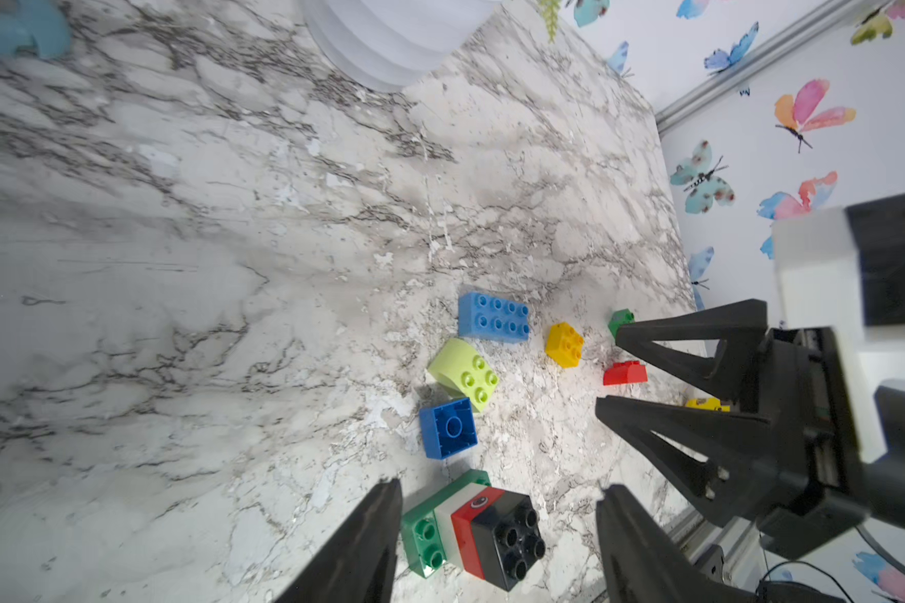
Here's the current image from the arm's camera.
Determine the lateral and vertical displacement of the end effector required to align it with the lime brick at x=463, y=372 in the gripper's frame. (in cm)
The in-plane displacement from the gripper axis to the lime brick at x=463, y=372 amounts to 2.5cm to the left and 7.3cm down.
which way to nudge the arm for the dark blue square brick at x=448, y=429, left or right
I'm going with left.
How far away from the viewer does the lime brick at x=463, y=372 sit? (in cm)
Maybe 25.9cm.
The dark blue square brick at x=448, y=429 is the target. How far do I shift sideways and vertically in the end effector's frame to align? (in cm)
It's 3.4cm to the left and 10.0cm down in the gripper's frame.
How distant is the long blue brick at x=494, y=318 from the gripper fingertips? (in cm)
My estimate: 19.8cm.
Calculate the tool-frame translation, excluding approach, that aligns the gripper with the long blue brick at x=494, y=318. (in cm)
To line the gripper up with the long blue brick at x=494, y=318 in its own frame, it should move 0.1cm to the left and 5.5cm down.
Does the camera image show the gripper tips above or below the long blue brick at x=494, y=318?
In the camera image, the gripper tips are below the long blue brick at x=494, y=318.
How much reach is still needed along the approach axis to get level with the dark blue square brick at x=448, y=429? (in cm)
The dark blue square brick at x=448, y=429: 11.9cm.
